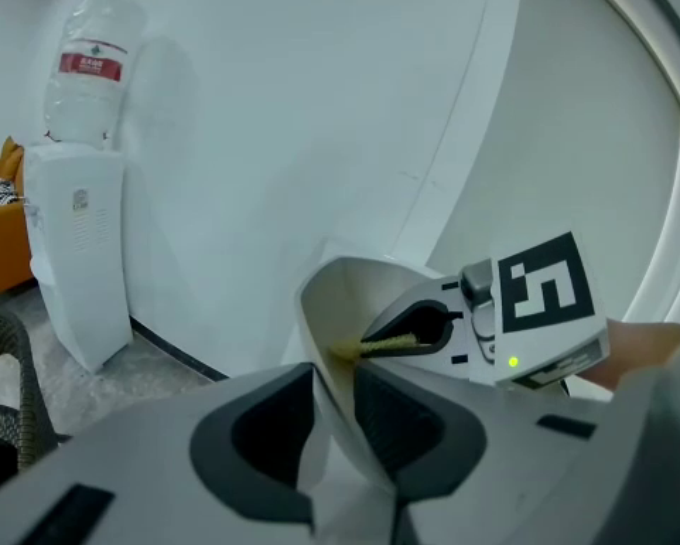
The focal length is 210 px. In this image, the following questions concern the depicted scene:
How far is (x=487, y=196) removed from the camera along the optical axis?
0.555m

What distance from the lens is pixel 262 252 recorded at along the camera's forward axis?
551 millimetres

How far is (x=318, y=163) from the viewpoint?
0.454 m

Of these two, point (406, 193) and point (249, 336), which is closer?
point (406, 193)

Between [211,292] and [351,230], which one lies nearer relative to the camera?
[351,230]

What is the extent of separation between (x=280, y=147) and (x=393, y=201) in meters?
0.298

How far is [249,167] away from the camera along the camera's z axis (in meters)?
0.469

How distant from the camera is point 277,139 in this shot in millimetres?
439

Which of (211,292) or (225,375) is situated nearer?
(211,292)

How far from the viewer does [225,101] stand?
0.406 metres

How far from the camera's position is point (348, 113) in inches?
15.96

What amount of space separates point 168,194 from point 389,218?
643 millimetres

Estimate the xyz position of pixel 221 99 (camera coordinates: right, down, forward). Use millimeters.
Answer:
(-306, -442, 404)

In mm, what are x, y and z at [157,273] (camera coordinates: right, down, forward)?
(-652, 17, 624)

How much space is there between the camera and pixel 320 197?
1.586 feet

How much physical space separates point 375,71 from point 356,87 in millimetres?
58

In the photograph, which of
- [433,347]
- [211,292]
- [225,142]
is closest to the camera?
[433,347]

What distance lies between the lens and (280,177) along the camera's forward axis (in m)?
0.473

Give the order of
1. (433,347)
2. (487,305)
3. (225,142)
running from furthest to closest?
(225,142) > (433,347) > (487,305)

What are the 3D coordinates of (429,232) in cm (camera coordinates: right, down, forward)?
(21.6, -9.3, 49.0)

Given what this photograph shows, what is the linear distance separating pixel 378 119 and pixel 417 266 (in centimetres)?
36.3

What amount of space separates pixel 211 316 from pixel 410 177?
0.735 m

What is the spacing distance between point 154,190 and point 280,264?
19.05 inches
